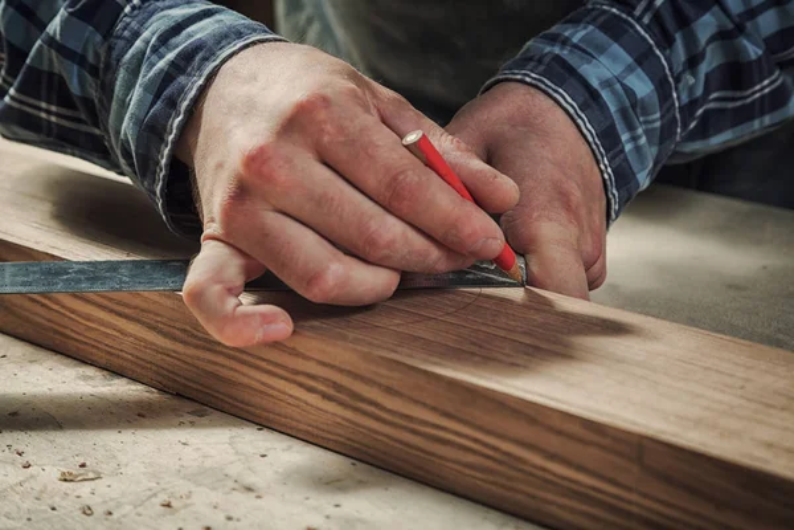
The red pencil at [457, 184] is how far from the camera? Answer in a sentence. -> The estimated depth of the red pencil at [457, 184] from the camera is 23.8 in.
